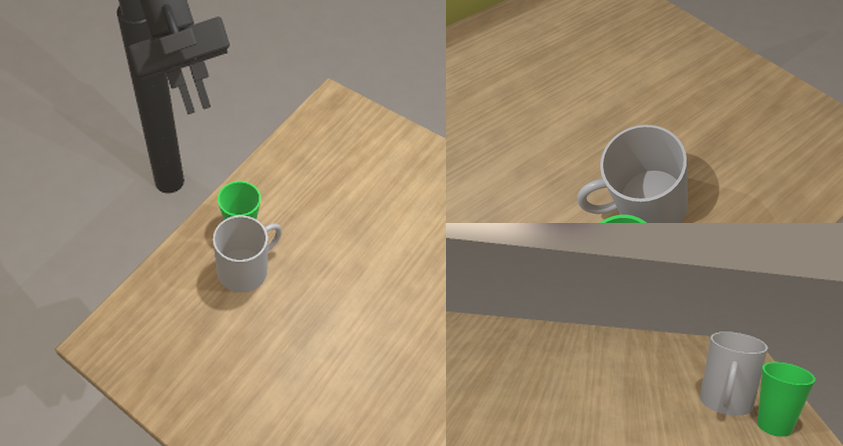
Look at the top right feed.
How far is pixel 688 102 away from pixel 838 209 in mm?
236

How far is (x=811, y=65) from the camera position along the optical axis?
1.336 meters

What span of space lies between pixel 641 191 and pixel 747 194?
0.131 metres

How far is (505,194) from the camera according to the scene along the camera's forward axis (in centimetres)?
41.5

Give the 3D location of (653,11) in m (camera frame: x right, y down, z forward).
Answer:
(0.020, -0.217, 0.651)

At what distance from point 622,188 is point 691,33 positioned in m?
0.340

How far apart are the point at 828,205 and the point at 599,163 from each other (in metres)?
0.289

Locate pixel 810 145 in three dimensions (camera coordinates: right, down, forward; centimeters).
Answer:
(21.9, 4.6, 40.6)

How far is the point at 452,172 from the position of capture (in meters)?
0.451

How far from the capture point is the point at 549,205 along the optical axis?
398 millimetres

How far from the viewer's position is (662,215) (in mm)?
311

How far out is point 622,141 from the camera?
337 mm

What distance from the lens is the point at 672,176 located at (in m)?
0.397

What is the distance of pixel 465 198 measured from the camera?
41.9 centimetres

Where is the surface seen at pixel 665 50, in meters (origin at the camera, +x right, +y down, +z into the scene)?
(0.039, -0.114, 0.564)

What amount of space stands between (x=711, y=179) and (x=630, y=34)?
0.345 m

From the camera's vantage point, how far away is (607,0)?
704mm

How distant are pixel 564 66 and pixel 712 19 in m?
1.249
